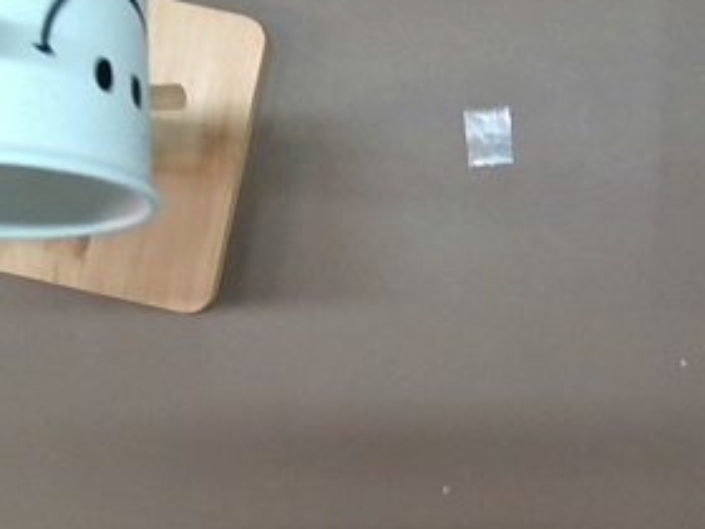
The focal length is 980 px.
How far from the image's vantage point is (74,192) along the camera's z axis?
0.316 metres

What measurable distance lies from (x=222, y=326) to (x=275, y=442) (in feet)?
0.227

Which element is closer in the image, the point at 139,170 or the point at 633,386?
the point at 139,170

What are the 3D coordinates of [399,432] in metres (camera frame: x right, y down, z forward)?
(0.026, 0.091, 0.528)

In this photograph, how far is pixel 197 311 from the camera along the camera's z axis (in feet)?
1.737

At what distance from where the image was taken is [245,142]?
0.522m

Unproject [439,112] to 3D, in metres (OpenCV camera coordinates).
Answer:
(0.047, -0.081, 0.523)

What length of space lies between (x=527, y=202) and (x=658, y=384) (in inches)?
4.77

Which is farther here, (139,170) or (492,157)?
(492,157)

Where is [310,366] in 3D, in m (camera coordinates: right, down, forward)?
(-0.022, 0.056, 0.533)

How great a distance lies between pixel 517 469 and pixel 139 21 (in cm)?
32.9

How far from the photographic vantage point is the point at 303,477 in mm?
534

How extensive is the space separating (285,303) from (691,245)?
220 mm

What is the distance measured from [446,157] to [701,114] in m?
0.137

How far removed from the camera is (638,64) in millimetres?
511

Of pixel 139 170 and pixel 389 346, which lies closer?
pixel 139 170

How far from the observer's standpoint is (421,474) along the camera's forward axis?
52.7 centimetres

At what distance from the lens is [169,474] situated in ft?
1.780

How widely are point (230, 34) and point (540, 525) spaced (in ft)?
1.017

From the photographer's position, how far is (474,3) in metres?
0.520

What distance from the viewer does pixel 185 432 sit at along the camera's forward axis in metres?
0.541
